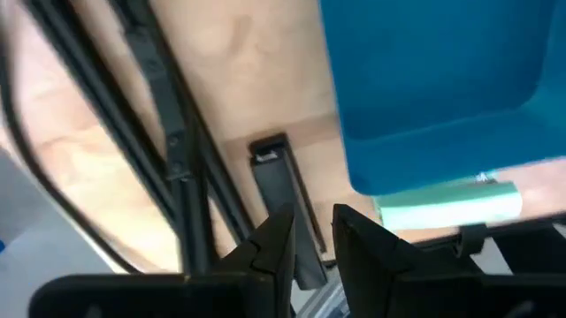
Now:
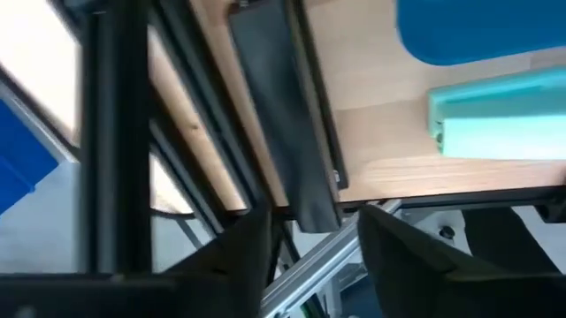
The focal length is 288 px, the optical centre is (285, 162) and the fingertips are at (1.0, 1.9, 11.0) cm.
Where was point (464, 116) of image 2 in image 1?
[395, 205]
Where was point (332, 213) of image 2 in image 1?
[320, 269]
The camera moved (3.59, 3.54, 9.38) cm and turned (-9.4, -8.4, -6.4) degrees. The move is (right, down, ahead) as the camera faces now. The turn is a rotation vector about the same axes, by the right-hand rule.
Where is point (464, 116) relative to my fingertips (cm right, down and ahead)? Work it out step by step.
Match in image 1: (395, 205)
Lens distortion: small
Without the rotation = (395, 205) rotated by (9.4, 8.4, 6.4) degrees = (441, 174)
Parallax in y = 174 - 116 = 58 px
Pixels from centre = 174 - 162 = 12 px
Depth = (focal length * move down - pixels from centre * move ahead) / parallax = (288 * 3.54 - 12 * 9.38) / 58 = (1019.52 - 112.56) / 58 = 906.96 / 58 = 15.6 cm
Right of the camera ~ 9.9 cm
Down from the camera ~ -2.5 cm
From the fingertips = (right, down, depth) - fingertips = (9.9, -2.5, 15.6) - (1.0, 1.9, 11.0) = (8.9, -4.4, 4.6) cm
Between the fingers? no
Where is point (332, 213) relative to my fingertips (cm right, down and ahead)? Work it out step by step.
Match in image 1: (320, 269)
Lens distortion: small
Without the rotation = (320, 269) rotated by (9.4, 8.4, 6.4) degrees = (352, 225)
Parallax in x = 352 - 332 = 20 px
Pixels from centre = 352 - 285 = 67 px
Depth = (focal length * move right - pixels from centre * move ahead) / parallax = (288 * 3.59 - 67 * 9.38) / 20 = (1033.92 - 628.46) / 20 = 405.46 / 20 = 20.3 cm
Right of the camera = (x - centre x) * depth / focal length = (332 - 285) * 20.3 / 288 = 3.3 cm
Down from the camera = (y - centre y) * depth / focal length = (213 - 162) * 20.3 / 288 = 3.6 cm
From the fingertips = (right, down, depth) - fingertips = (3.3, 3.6, 20.3) - (1.0, 1.9, 11.0) = (2.3, 1.7, 9.3) cm
Between the fingers? no
